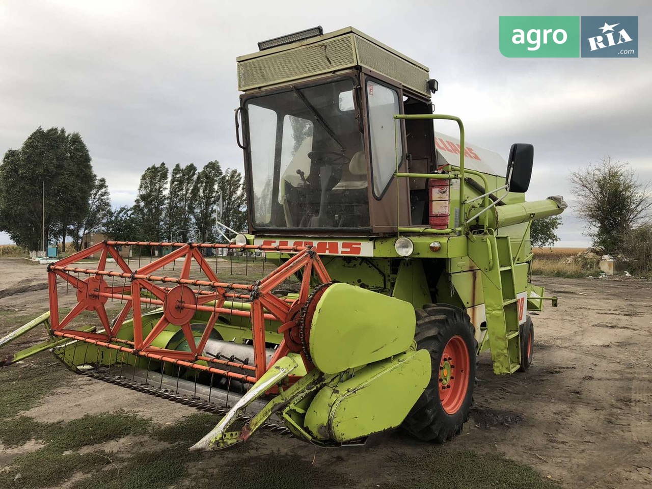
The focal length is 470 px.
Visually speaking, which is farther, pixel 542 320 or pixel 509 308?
pixel 542 320

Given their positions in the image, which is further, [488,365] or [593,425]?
[488,365]

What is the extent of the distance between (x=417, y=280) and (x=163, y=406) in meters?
2.56

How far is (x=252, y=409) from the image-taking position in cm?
278

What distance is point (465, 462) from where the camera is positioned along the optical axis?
3.19 m

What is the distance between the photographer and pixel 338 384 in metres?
2.60

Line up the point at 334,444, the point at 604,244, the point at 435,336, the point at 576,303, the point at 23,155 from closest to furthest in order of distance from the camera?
1. the point at 334,444
2. the point at 435,336
3. the point at 576,303
4. the point at 604,244
5. the point at 23,155

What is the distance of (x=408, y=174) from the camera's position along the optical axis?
365 centimetres

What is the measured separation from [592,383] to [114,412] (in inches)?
193

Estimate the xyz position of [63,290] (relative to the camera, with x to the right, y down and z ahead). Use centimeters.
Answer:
(-668, 116, 1191)

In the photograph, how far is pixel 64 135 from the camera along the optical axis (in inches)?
1230

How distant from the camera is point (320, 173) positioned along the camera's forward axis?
401cm

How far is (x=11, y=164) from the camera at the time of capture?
29.5 metres

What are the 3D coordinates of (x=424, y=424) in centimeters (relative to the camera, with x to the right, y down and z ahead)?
(68, 125, 324)

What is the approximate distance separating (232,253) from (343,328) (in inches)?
57.7

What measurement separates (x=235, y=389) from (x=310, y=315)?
3.75ft

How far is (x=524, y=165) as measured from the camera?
143 inches

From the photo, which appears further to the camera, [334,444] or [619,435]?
[619,435]

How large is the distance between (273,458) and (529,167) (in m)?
2.87

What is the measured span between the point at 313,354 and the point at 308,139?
2.22 metres

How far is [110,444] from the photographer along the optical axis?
337 cm

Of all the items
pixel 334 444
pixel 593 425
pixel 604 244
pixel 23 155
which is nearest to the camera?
pixel 334 444

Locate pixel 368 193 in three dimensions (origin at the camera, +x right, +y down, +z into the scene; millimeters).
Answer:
(333, -401, 3699)
